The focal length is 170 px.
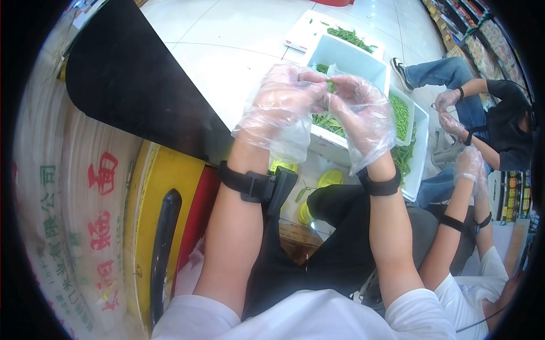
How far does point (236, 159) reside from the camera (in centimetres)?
19.2

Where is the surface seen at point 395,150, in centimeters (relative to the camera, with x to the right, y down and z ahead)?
(58.4, -10.0, 71.9)

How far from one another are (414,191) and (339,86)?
739mm

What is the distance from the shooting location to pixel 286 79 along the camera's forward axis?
7.09 inches

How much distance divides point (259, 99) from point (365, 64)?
0.712 m

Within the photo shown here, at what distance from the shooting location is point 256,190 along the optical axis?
0.677 ft

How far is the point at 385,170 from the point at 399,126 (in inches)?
26.45

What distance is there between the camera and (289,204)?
77.3cm

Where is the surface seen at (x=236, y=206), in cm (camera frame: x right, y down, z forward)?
(-5.1, 4.3, 20.3)

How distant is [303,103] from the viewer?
0.603 feet

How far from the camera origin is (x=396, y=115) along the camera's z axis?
0.670 m

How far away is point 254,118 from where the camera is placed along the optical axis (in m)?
0.172

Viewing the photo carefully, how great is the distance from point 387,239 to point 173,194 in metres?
0.306

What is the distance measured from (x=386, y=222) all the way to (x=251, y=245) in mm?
207

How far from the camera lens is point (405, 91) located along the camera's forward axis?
2.684 feet

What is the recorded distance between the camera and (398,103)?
2.263 ft

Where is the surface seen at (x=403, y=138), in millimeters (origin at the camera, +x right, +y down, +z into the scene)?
(603, -156, 671)
